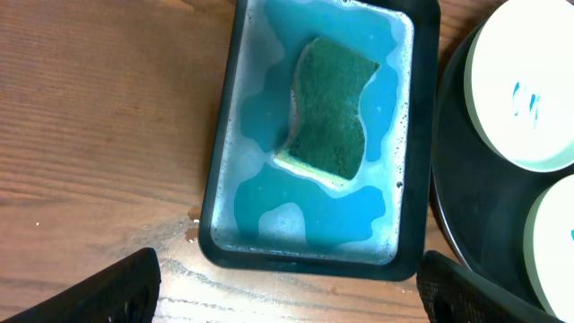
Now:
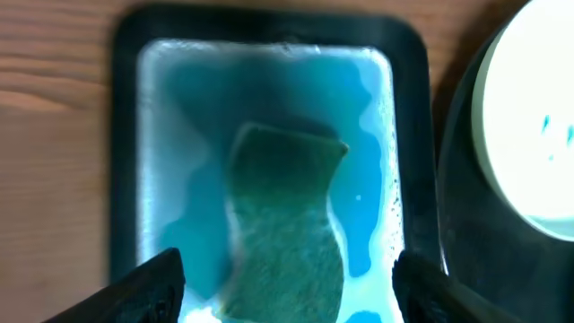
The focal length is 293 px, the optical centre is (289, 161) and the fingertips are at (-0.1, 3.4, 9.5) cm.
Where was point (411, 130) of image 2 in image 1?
[421, 70]
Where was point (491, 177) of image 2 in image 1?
[473, 114]
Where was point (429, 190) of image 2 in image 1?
[429, 105]
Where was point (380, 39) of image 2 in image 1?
[409, 6]
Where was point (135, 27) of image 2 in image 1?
out of view
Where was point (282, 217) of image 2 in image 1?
[331, 98]
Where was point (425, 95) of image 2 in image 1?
[434, 47]
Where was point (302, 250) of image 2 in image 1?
[341, 123]
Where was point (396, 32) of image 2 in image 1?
[422, 2]
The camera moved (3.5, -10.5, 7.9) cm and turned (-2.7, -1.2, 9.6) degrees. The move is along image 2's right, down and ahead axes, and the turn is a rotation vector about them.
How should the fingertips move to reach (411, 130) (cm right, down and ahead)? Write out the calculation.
In image 1: (421, 70)
Lens distortion: small
Without the rotation = (421, 70) rotated by (2.7, 1.2, -9.6) degrees = (412, 32)
Parallax in y = 32 - 130 = -98 px
Pixels from centre = 32 - 161 = -129 px
Depth = (focal length × move down - pixels from centre × move ahead) / parallax = (293 × (-10.5) - (-129) × 7.9) / (-98) = (-3076.5 - (-1019.1)) / (-98) = -2057.4 / (-98) = 21.0 cm
Right of the camera = (x - centre x) × depth / focal length = (411 - 289) × 21.0 / 293 = 8.7 cm
Down from the camera = (y - centre y) × depth / focal length = (130 - 161) × 21.0 / 293 = -2.2 cm
From the fingertips = (right, down, depth) - fingertips = (8.7, -2.2, 21.0) - (-0.1, 3.4, 9.5) = (8.8, -5.6, 11.5) cm
Is that point where the fingertips would close? no
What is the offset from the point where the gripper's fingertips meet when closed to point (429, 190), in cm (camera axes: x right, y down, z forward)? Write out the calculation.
In image 1: (429, 105)
Lens distortion: small
Without the rotation = (429, 105) rotated by (2.7, 1.2, -9.6) degrees = (426, 66)
Parallax in y = 66 - 190 = -124 px
Pixels from centre = 66 - 161 = -95 px
Depth = (focal length × move down - pixels from centre × move ahead) / parallax = (293 × (-10.5) - (-95) × 7.9) / (-124) = (-3076.5 - (-750.5)) / (-124) = -2326 / (-124) = 18.8 cm
Right of the camera = (x - centre x) × depth / focal length = (429 - 289) × 18.8 / 293 = 9.0 cm
Down from the camera = (y - centre y) × depth / focal length = (190 - 161) × 18.8 / 293 = 1.9 cm
From the fingertips = (right, down, depth) - fingertips = (9.0, 1.9, 18.8) - (-0.1, 3.4, 9.5) = (9.1, -1.5, 9.3) cm
Is that point where the fingertips would close? no
